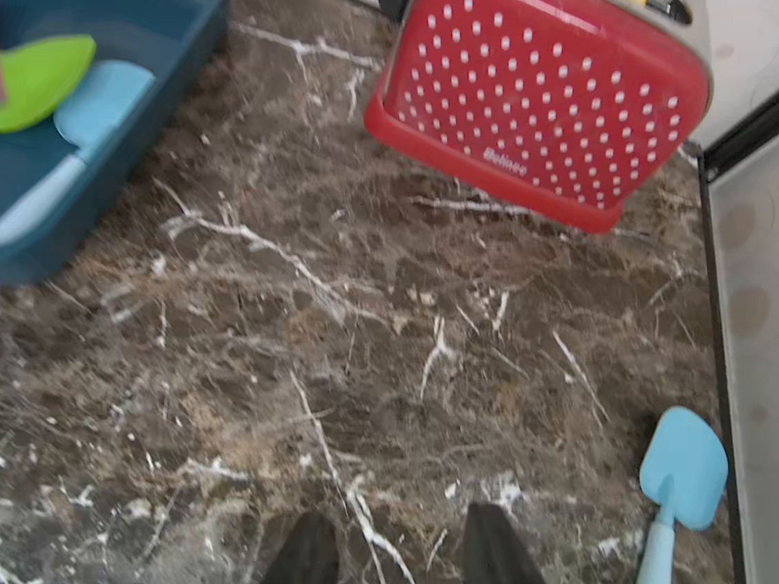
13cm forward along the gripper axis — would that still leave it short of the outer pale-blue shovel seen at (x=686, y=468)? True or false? True
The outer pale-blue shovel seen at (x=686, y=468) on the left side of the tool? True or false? False
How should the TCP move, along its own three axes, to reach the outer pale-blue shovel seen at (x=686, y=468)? Right 24.0cm, down 23.1cm and forward 22.0cm
